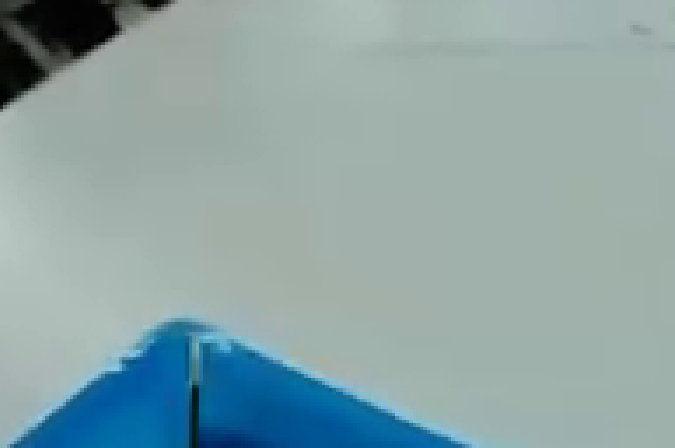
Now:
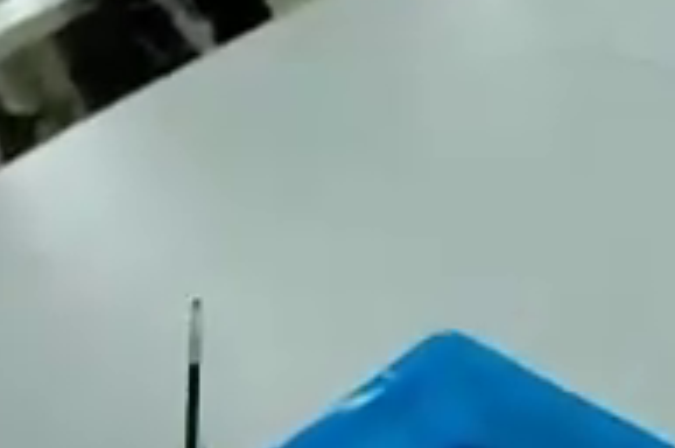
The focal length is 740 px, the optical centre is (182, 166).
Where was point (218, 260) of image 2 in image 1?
[30, 281]
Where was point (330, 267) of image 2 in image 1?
[128, 276]
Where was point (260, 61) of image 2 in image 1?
[98, 82]
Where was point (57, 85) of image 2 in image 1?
out of view
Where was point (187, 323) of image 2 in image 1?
out of view
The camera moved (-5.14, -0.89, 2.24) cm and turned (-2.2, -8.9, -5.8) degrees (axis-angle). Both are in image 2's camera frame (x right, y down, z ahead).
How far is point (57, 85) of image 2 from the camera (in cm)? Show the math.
Same point in image 1: out of view, so can't triangulate
Estimated depth ≈ 285.8 cm
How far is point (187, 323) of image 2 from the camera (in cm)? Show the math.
Same point in image 1: out of view, so can't triangulate
Estimated depth ≈ 39.7 cm
